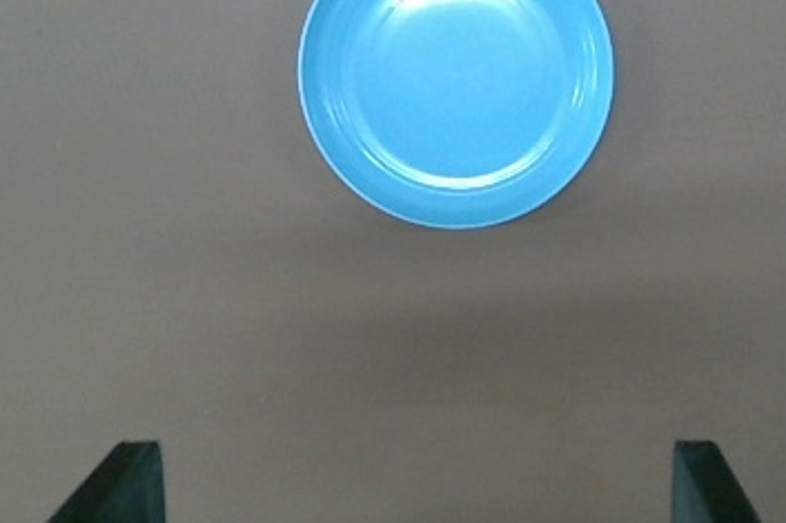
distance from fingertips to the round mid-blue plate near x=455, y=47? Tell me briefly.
The distance from the fingertips to the round mid-blue plate near x=455, y=47 is 41.0 centimeters.
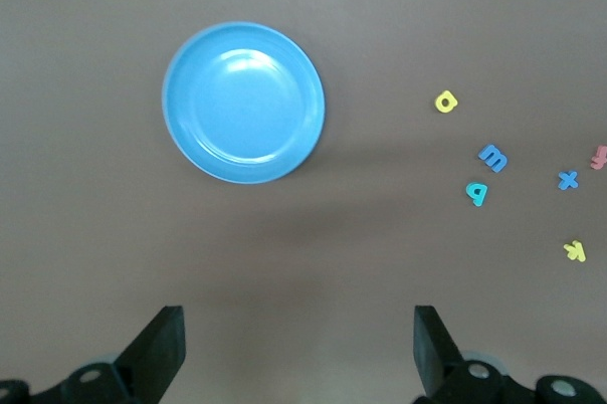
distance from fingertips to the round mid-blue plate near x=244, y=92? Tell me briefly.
The distance from the fingertips to the round mid-blue plate near x=244, y=92 is 37.5 centimeters.
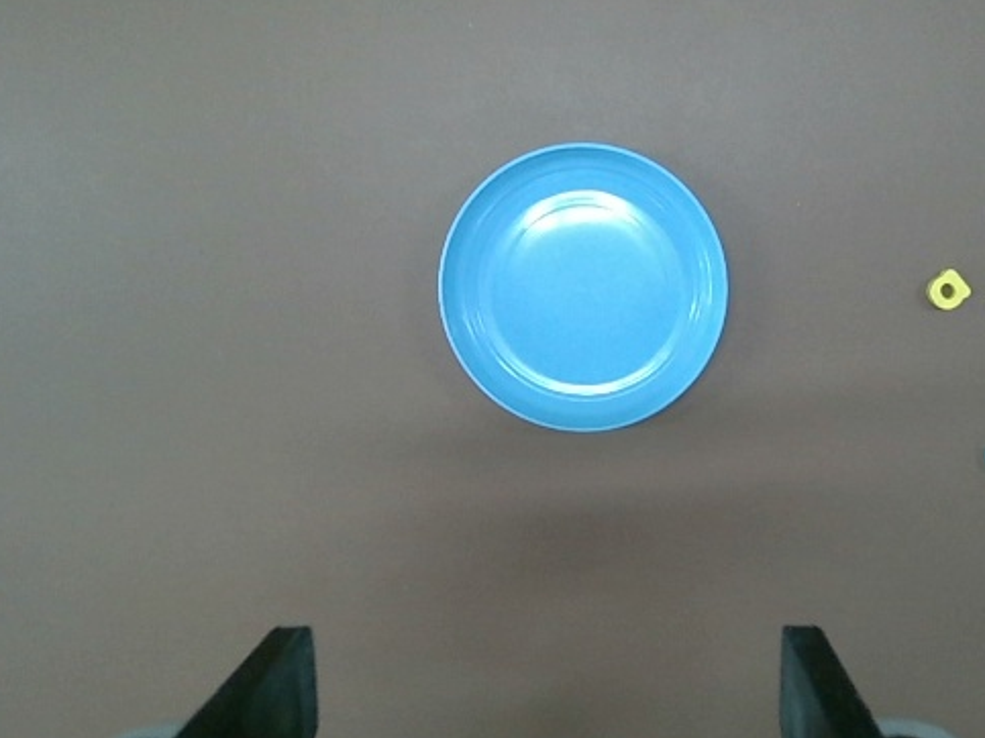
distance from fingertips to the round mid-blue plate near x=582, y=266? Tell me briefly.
The distance from the fingertips to the round mid-blue plate near x=582, y=266 is 41.0 centimeters.
